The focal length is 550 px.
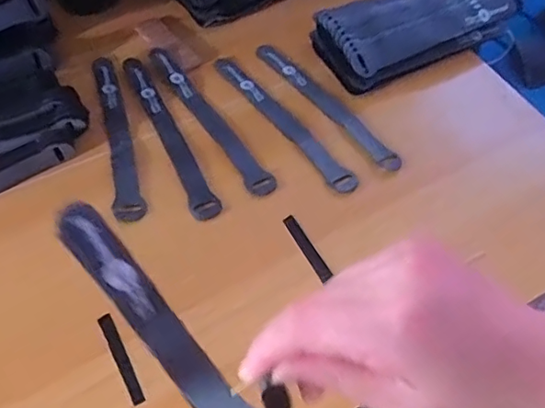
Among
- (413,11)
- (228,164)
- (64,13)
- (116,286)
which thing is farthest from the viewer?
(64,13)

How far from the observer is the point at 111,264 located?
0.27 metres

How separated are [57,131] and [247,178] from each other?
0.558 ft

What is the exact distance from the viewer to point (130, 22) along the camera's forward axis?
0.63m

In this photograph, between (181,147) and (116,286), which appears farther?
(181,147)

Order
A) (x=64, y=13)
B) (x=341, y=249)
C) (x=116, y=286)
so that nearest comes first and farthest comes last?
(x=116, y=286), (x=341, y=249), (x=64, y=13)

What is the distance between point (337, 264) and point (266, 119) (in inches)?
6.74

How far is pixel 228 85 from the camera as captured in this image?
22.12 inches

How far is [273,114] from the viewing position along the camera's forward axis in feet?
1.74

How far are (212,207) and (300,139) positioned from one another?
10.9cm

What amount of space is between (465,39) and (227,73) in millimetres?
257

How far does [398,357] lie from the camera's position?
0.20m

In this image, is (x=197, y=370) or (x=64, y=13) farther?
(x=64, y=13)

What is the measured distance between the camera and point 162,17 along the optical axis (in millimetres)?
631

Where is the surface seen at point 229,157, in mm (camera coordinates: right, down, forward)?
(-39, -42, 503)

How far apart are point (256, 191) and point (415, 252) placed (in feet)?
0.91

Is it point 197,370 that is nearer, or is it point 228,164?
point 197,370

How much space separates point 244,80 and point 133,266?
335mm

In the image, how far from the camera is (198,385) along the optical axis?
0.27 meters

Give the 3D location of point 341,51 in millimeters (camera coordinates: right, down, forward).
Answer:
(68, -150, 544)

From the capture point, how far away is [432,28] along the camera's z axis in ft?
1.85

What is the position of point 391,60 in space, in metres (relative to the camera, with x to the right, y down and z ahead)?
(0.117, -0.141, 0.543)

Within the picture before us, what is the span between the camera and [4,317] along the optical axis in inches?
17.44
